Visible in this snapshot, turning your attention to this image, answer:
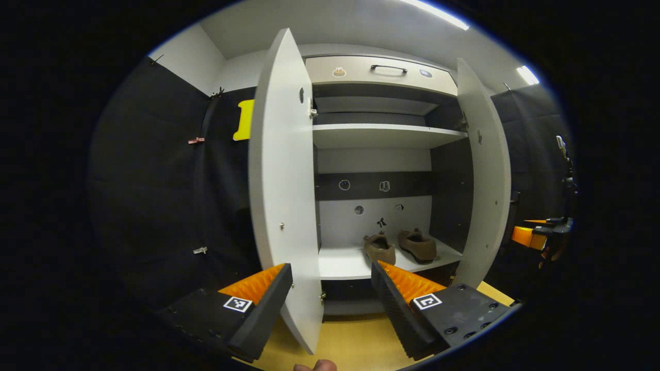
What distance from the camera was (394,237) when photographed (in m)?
0.655

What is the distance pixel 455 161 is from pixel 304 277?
2.036ft

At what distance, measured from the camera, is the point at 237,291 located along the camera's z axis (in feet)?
0.267

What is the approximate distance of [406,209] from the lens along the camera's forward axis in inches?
25.70

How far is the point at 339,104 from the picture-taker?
597mm

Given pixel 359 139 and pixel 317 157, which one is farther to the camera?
pixel 317 157

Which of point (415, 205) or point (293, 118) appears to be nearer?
point (293, 118)

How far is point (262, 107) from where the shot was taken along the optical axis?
0.132 metres

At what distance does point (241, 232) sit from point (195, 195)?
39.9 cm

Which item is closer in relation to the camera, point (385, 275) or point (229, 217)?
point (385, 275)

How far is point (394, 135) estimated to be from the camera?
476mm

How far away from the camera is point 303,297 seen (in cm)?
21.8

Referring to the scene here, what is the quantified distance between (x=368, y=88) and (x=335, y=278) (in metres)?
0.689

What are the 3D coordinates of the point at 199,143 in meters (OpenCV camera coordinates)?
(-0.843, -0.326, 0.788)

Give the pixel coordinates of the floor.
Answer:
[356, 347]

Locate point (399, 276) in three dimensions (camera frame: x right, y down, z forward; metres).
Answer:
(0.057, 0.082, 0.107)

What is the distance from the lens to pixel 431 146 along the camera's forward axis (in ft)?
1.941

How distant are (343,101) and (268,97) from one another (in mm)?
526

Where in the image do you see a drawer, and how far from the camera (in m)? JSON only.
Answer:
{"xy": [381, 69], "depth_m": 0.417}
